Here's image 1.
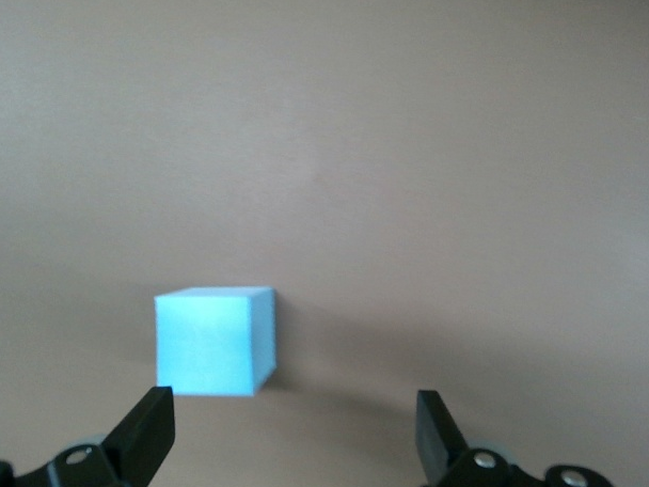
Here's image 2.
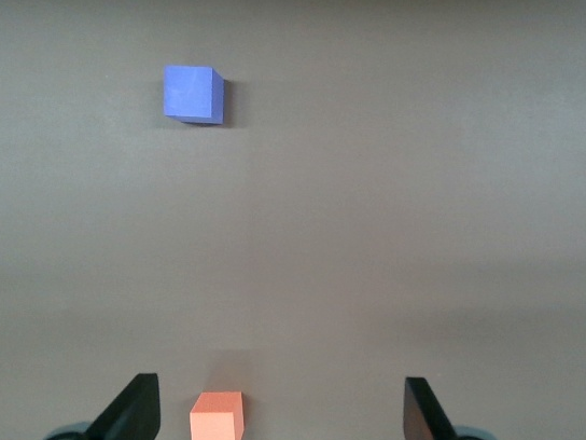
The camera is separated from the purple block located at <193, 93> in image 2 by 0.519m.
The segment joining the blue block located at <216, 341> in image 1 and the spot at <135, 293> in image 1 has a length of 0.107m.
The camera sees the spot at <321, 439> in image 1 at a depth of 0.301m.
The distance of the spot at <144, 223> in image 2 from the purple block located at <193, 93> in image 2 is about 0.199m.
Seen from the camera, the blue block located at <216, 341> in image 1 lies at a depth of 0.243m.
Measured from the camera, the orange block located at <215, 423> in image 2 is 0.562m away.
